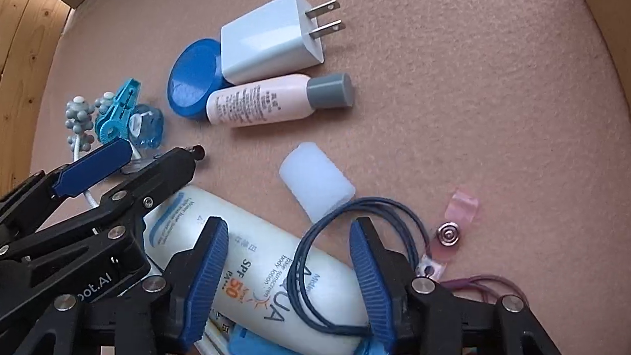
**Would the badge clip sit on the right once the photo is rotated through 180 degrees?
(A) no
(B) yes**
A

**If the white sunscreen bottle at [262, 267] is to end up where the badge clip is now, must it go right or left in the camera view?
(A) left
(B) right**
B

